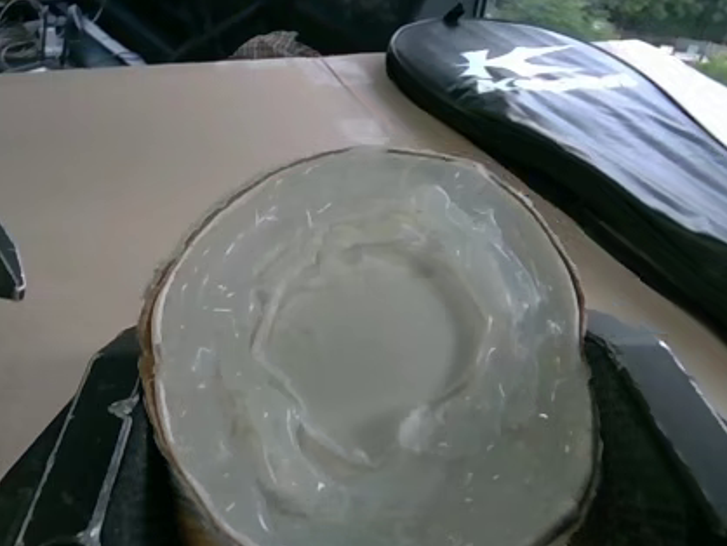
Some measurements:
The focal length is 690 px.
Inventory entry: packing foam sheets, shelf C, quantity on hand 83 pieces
I'd like the distance from the camera to the spot at (369, 390). Answer in metres.
In this image, the depth of the spot at (369, 390) is roughly 0.077m.
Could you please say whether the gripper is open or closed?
The gripper's jaws appear to be spread apart, with a round object between them.
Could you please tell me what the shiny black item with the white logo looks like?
A zipped carrying case or bag
Please estimate how far the spot at (369, 390) lies from the surface at (487, 512). Answer in metres.
Measured in 3D, the distance from the spot at (369, 390) to the surface at (487, 512) is 0.017m.
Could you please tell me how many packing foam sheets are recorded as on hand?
83 pieces
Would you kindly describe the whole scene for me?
A round, greyish, translucent-looking object with a rough brown rim fills the lower middle of the view, with dark gripper parts on either side of it. Behind it is a light tan surface with a black case bearing a white logo on the right. Dark clutter lies along the back, and some greenery shows at the top right.
What's the z-distance of the surface at (122, 452) from the camera in metres?
The camera sees the surface at (122, 452) at a depth of 0.061m.
Check whether the distance from the camera to the surface at (517, 199) exceeds 0.049m.
Yes.
